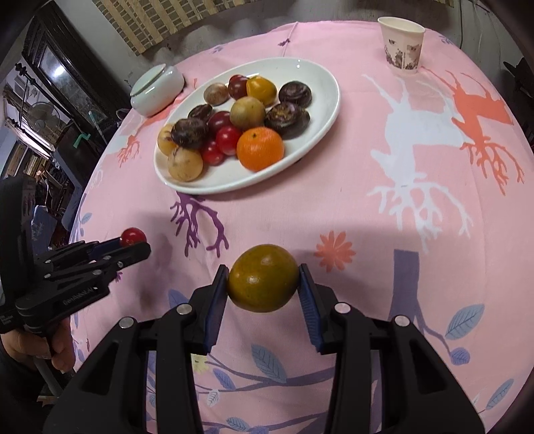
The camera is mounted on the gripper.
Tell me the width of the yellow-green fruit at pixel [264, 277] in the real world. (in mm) 37 mm
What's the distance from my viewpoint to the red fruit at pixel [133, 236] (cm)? 17.3 cm
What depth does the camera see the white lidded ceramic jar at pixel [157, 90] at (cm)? 32.8 cm
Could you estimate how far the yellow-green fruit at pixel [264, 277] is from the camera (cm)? 9.9 cm
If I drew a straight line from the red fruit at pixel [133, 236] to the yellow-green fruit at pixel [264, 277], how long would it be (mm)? 150 mm
